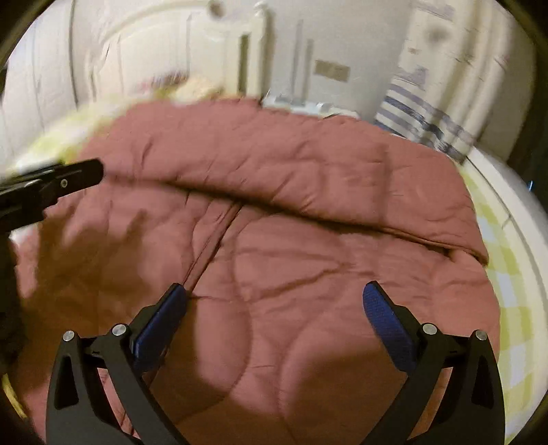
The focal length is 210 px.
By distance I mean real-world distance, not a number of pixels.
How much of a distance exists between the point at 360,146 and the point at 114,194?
0.244m

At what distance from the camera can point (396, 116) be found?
25.94 inches

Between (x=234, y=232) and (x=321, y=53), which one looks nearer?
(x=234, y=232)

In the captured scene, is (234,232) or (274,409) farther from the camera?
(234,232)

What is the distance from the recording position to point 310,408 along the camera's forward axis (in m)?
0.082

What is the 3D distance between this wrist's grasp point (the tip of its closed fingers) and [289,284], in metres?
0.008

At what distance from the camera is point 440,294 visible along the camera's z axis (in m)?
0.125

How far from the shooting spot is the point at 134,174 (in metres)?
0.175

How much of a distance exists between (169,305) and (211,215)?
0.089 metres

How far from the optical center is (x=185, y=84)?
0.822 metres

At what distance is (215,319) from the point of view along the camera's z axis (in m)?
0.112

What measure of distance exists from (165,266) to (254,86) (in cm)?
113.0

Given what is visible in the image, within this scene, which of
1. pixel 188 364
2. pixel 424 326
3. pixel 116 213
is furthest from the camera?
pixel 116 213

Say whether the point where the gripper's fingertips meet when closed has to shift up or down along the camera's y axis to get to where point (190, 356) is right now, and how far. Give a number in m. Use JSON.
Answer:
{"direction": "down", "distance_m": 0.037}

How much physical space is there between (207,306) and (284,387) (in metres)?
0.065

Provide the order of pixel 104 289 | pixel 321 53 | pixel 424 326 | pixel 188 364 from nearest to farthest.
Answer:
pixel 424 326 < pixel 188 364 < pixel 104 289 < pixel 321 53

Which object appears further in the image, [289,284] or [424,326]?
[289,284]

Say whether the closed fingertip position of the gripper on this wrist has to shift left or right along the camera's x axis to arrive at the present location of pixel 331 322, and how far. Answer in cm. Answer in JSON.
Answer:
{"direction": "right", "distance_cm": 3.2}

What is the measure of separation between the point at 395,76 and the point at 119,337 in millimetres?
1008

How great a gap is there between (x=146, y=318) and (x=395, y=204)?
19.7cm

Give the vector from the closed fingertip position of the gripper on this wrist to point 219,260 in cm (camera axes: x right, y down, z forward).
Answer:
(-3.9, -1.4, 0.9)

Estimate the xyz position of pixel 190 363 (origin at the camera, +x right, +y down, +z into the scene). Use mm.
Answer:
(-48, 76, 94)

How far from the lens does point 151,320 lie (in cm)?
7.2

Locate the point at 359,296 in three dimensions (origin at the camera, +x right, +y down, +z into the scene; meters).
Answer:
(0.055, 0.046, 0.127)

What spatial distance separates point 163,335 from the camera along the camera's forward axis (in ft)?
0.250

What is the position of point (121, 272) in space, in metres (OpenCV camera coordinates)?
(-0.113, 0.034, 0.124)

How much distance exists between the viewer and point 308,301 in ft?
0.408
